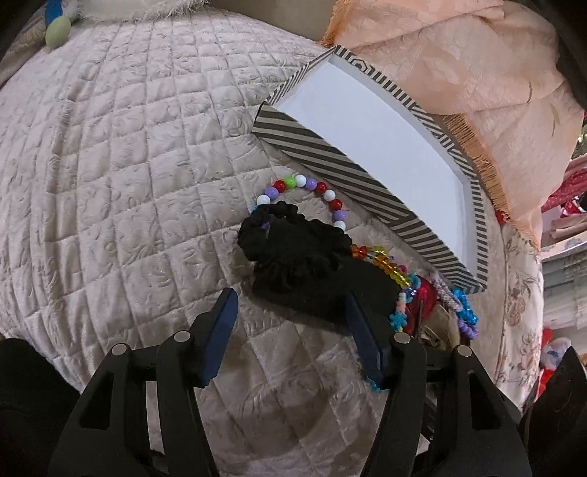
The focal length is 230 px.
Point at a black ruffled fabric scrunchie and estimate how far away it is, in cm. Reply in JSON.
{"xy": [306, 270], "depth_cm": 12.3}
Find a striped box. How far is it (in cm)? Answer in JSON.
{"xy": [274, 126], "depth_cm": 15.5}
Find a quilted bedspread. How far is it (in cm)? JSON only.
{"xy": [133, 164], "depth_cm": 12.6}
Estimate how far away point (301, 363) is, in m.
0.134
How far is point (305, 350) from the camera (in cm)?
13.8
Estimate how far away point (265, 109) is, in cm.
14.3
